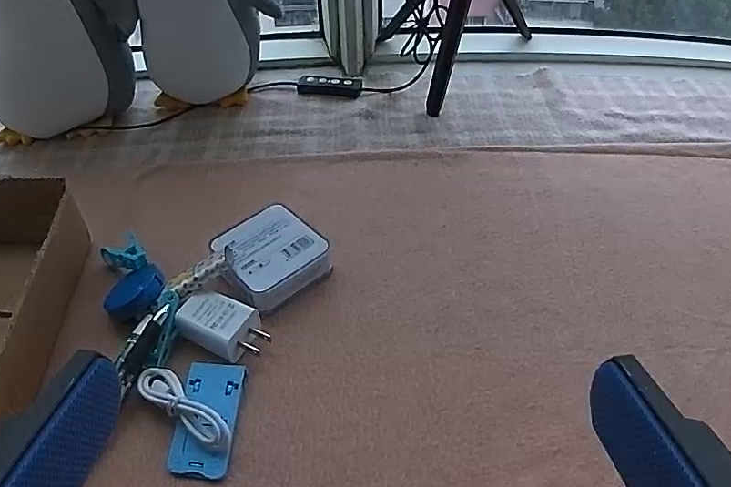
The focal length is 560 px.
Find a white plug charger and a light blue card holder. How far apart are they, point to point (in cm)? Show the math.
White plug charger: pixel (219, 322), depth ≈ 34.8 cm
Light blue card holder: pixel (197, 461), depth ≈ 29.2 cm
Offset across the image ≈ 7.2 cm
Depth offset = 34.8 − 29.2 = 5.6 cm
Straight-line distance = √(offset across the image² + depth offset²) = √(7.2² + 5.6²) = 9.1 cm
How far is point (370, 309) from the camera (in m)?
0.379
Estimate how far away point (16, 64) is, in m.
0.502
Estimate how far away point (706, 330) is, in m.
0.342
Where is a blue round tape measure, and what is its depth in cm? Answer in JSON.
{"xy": [128, 295], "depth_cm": 36.1}
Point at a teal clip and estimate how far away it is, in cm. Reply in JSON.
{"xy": [126, 250], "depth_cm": 39.8}
